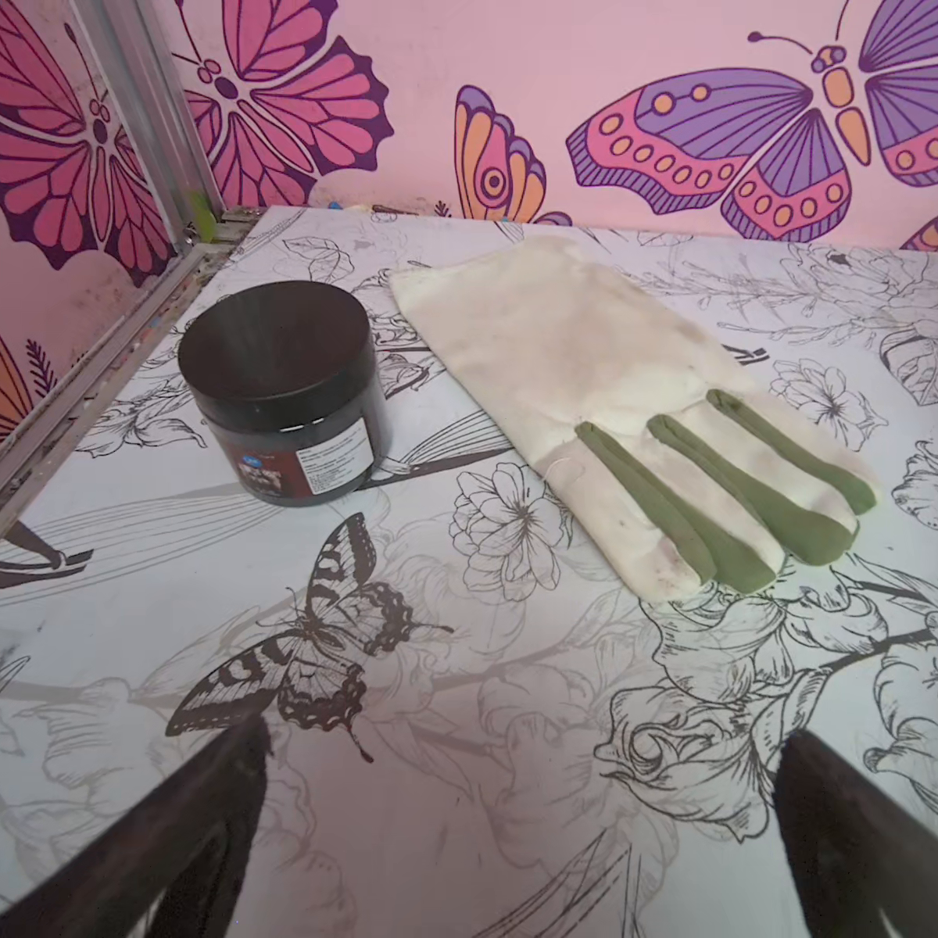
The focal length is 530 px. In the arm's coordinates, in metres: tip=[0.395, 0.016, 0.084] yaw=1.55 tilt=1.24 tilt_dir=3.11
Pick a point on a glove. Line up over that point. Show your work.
Glove: pixel (699, 480)
Where the gripper would land: (513, 848)
Gap right in the image ≈ 0.078 m
Gap up in the image ≈ 0.121 m
Image right, in the arm's axes = (cos(yaw), sin(yaw)) = (cos(1.55), sin(1.55)) = (0.021, 1.000)
Image up, in the arm's axes = (-sin(yaw), cos(yaw)) = (-1.000, 0.021)
Move = gap right × image right + gap up × image up = 0.078 × (0.021, 1.000) + 0.121 × (-1.000, 0.021) = (-0.119, 0.081) m
Goal = tip + move = (0.395, 0.016) + (-0.119, 0.081) = (0.276, 0.097) m
Length of the move = √((-0.119)² + 0.081²) = 0.144 m
Lined up before moving (within 0.02 m)? 0.144 ≥ 0.02, so no
